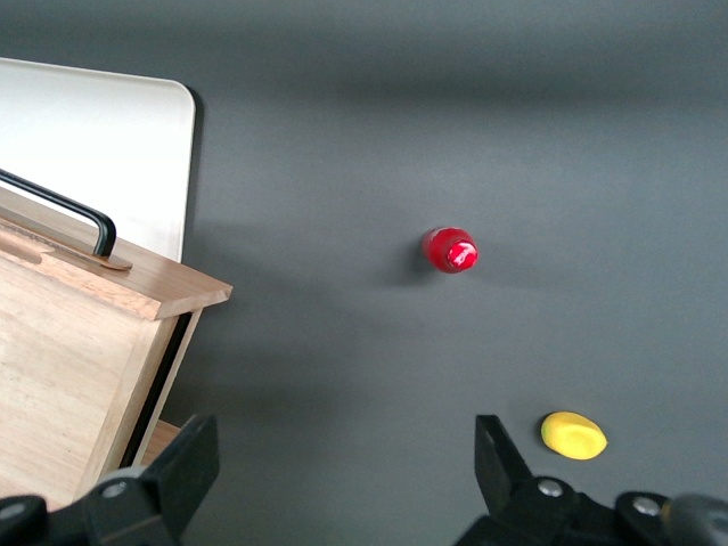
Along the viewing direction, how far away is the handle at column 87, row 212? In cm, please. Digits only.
34.0
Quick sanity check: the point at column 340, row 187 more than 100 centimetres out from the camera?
No.
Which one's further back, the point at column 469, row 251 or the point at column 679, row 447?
point at column 679, row 447
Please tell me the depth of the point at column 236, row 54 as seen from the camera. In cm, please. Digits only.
58.4
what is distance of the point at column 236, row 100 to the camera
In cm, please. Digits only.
59.1
